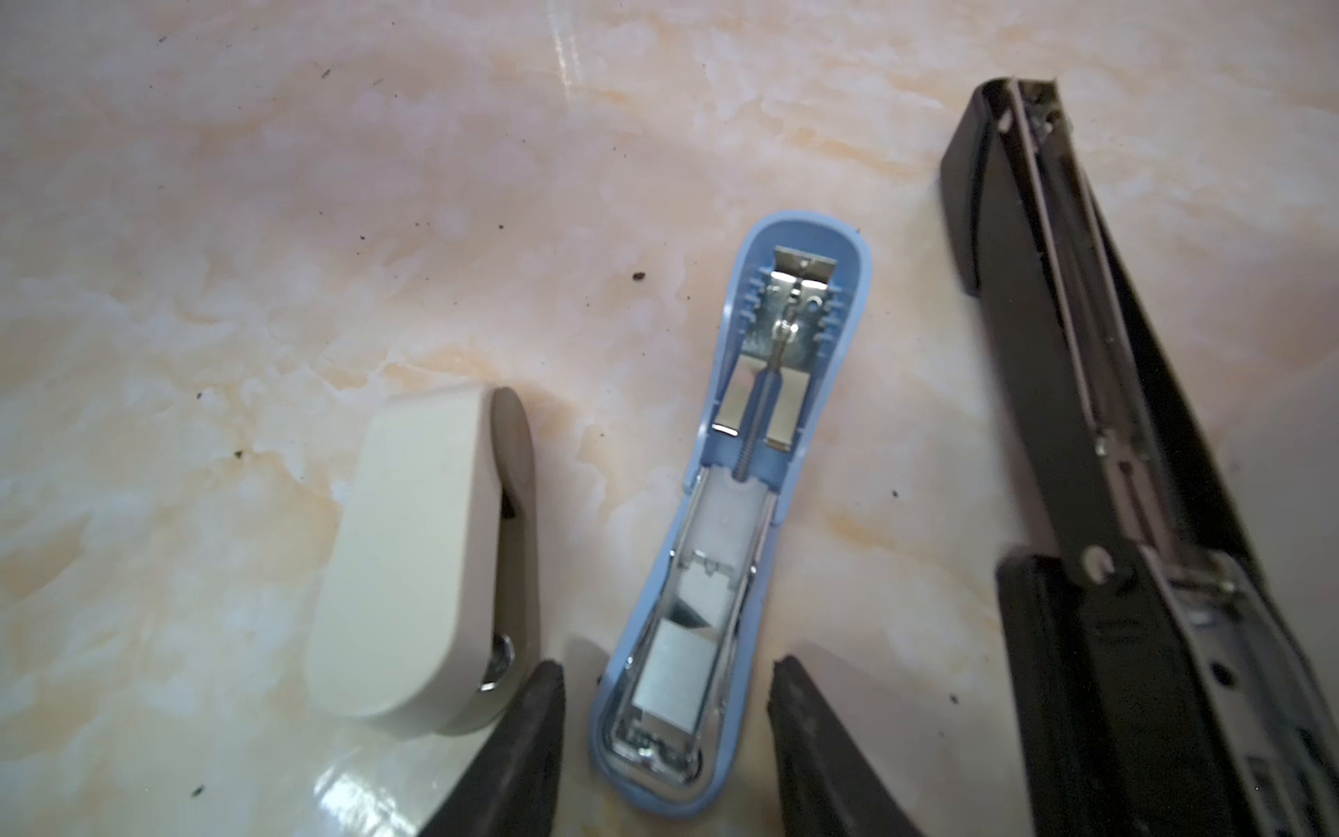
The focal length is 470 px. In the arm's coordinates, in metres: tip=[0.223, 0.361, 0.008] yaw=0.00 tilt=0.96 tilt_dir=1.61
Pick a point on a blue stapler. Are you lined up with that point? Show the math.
Blue stapler: at (667, 713)
Going straight down, the gripper lands at: (661, 686)
Error right in the image ≈ 0.001 m
Error up in the image ≈ -0.004 m
Image right, in the arm's axes = (cos(yaw), sin(yaw)) = (cos(0.00), sin(0.00)) = (1.000, 0.000)
Image up, in the arm's axes = (-sin(yaw), cos(yaw)) = (0.000, 1.000)
Move = error right × image right + error up × image up = 0.001 × (1.000, 0.000) + (-0.004) × (0.000, 1.000) = (0.001, -0.004) m
Goal = tip + move = (0.223, 0.361) + (0.001, -0.004) = (0.224, 0.357) m
Length of the move = √(0.001² + (-0.004)²) = 0.004 m
Lined up (within 0.02 m)? 0.004 < 0.02, so yes
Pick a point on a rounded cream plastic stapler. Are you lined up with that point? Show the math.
Rounded cream plastic stapler: at (425, 626)
Going straight down, the gripper lands at: (661, 686)
Error right in the image ≈ -0.033 m
Error up in the image ≈ 0.008 m
Image right, in the arm's axes = (cos(yaw), sin(yaw)) = (cos(0.00), sin(0.00)) = (1.000, 0.000)
Image up, in the arm's axes = (-sin(yaw), cos(yaw)) = (0.000, 1.000)
Move = error right × image right + error up × image up = -0.033 × (1.000, 0.000) + 0.008 × (0.000, 1.000) = (-0.033, 0.008) m
Goal = tip + move = (0.223, 0.361) + (-0.033, 0.008) = (0.190, 0.369) m
Length of the move = √((-0.033)² + 0.008²) = 0.034 m
Lined up (within 0.02 m)? 0.034 ≥ 0.02, so no
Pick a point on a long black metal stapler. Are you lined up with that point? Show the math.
Long black metal stapler: at (1174, 716)
Going straight down, the gripper lands at: (661, 686)
Error right in the image ≈ 0.081 m
Error up in the image ≈ -0.004 m
Image right, in the arm's axes = (cos(yaw), sin(yaw)) = (cos(0.00), sin(0.00)) = (1.000, 0.000)
Image up, in the arm's axes = (-sin(yaw), cos(yaw)) = (0.000, 1.000)
Move = error right × image right + error up × image up = 0.081 × (1.000, 0.000) + (-0.004) × (0.000, 1.000) = (0.081, -0.004) m
Goal = tip + move = (0.223, 0.361) + (0.081, -0.004) = (0.304, 0.357) m
Length of the move = √(0.081² + (-0.004)²) = 0.081 m
Lined up (within 0.02 m)? 0.081 ≥ 0.02, so no
